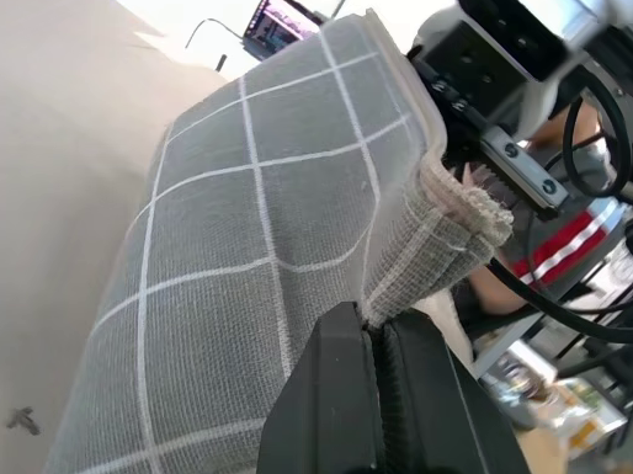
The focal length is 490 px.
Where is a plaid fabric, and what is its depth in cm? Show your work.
Location: (287, 206)
Edges: (59, 428), (415, 115)
Apparent span = √((415 − 59)² + (428 − 115)²) = 474 px
True span ≈ 13.2 cm
Distance = focal length × true span / apparent span = 490 × 13.2 / 474 = 13.6 cm
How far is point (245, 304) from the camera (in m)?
0.13
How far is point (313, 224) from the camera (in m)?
0.14
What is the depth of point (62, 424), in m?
0.12
